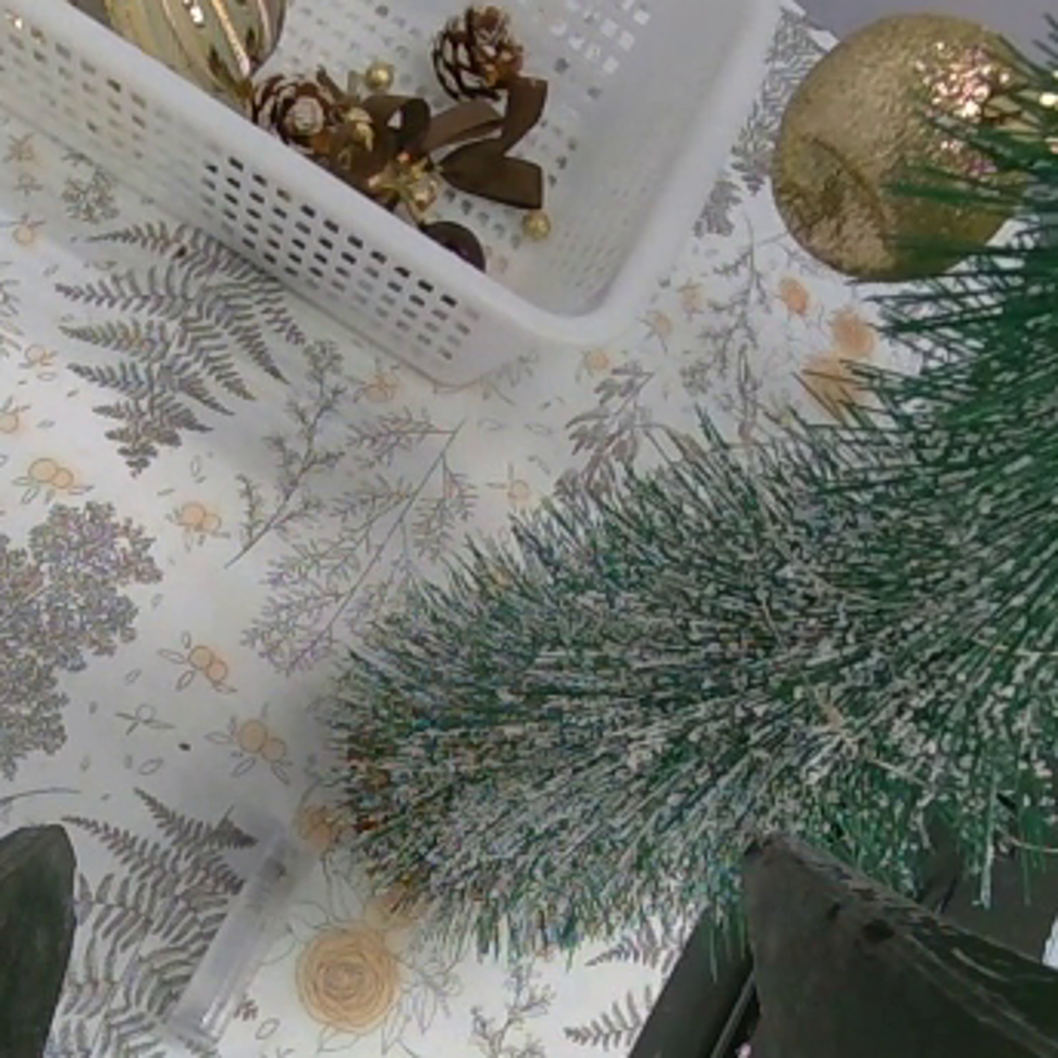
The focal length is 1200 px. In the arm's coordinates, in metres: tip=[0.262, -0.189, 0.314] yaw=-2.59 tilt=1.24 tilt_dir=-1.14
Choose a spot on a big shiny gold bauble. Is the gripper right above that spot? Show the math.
Big shiny gold bauble: at (859, 133)
Where the gripper would land: (124, 1045)
Gap right in the image ≈ 0.056 m
Gap up in the image ≈ 0.104 m
Image right, in the arm's axes = (cos(yaw), sin(yaw)) = (cos(-2.59), sin(-2.59)) = (-0.852, -0.524)
Image up, in the arm's axes = (-sin(yaw), cos(yaw)) = (0.524, -0.852)
Move = gap right × image right + gap up × image up = 0.056 × (-0.852, -0.524) + 0.104 × (0.524, -0.852) = (0.007, -0.118) m
New position = tip + move = (0.262, -0.189) + (0.007, -0.118) = (0.269, -0.307) m
Distance to move = √(0.007² + (-0.118)²) = 0.118 m
Lined up (within 0.02 m)? 0.118 ≥ 0.02, so no
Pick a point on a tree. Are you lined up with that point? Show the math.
Tree: at (961, 570)
Where the gripper would land: (124, 1045)
Gap right in the image ≈ 0.090 m
Gap up in the image ≈ 0.053 m
Image right, in the arm's axes = (cos(yaw), sin(yaw)) = (cos(-2.59), sin(-2.59)) = (-0.852, -0.524)
Image up, in the arm's axes = (-sin(yaw), cos(yaw)) = (0.524, -0.852)
Move = gap right × image right + gap up × image up = 0.090 × (-0.852, -0.524) + 0.053 × (0.524, -0.852) = (-0.049, -0.092) m
New position = tip + move = (0.262, -0.189) + (-0.049, -0.092) = (0.213, -0.281) m
Distance to move = √((-0.049)² + (-0.092)²) = 0.104 m
Lined up (within 0.02 m)? 0.104 ≥ 0.02, so no
